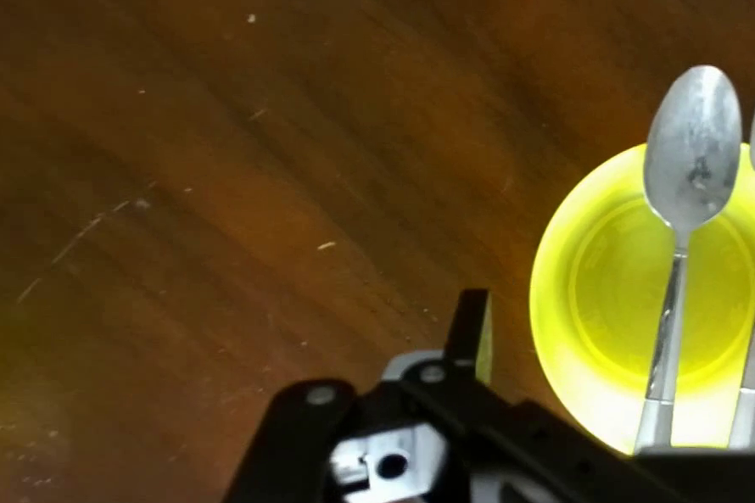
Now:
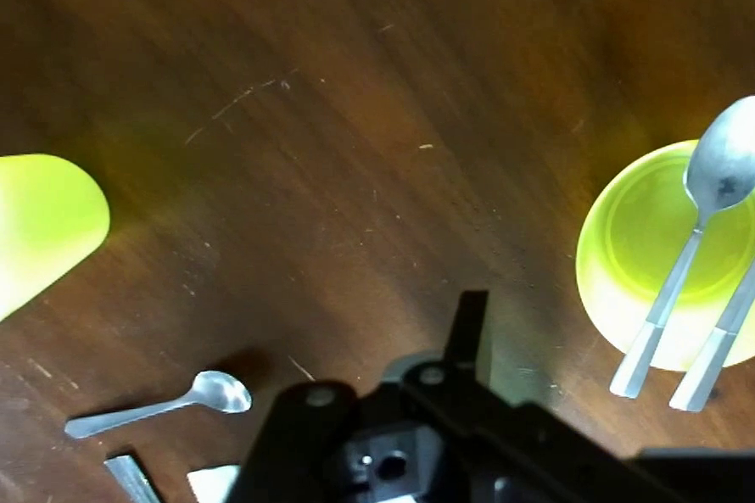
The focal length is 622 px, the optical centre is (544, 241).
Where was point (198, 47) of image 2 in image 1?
[32, 179]
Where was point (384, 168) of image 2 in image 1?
[277, 283]
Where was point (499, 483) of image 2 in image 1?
on the gripper
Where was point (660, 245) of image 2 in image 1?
[642, 312]
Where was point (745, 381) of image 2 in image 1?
out of view
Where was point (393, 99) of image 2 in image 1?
[277, 196]
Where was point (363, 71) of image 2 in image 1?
[237, 169]
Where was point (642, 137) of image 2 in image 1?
hidden
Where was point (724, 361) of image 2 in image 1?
out of view
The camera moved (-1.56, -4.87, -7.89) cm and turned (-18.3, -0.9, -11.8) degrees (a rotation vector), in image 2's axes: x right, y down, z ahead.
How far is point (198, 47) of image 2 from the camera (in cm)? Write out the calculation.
In image 1: (32, 179)
Lens distortion: small
Corrected for the turn = (32, 179) rotated by (18.3, 0.9, 11.8) degrees = (36, -151)
Shift in y = -151 - 47 = -198 px
Pixels from centre = -151 - 241 = -392 px
Depth = (focal length · move down - pixels from centre · move ahead) / shift = (622 · (-4.87) - (-392) · (-7.89)) / (-198) = (-3029.14 - 3092.88) / (-198) = -6122.02 / (-198) = 30.9 cm
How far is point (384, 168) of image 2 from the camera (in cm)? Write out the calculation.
In image 1: (277, 283)
Lens distortion: small
Corrected for the turn = (277, 283) rotated by (18.3, 0.9, 11.8) degrees = (295, 25)
Shift in y = 25 - 168 = -143 px
Pixels from centre = 25 - 241 = -216 px
Depth = (focal length · move down - pixels from centre · move ahead) / shift = (622 · (-4.87) - (-216) · (-7.89)) / (-143) = (-3029.14 - 1704.24) / (-143) = -4733.38 / (-143) = 33.1 cm
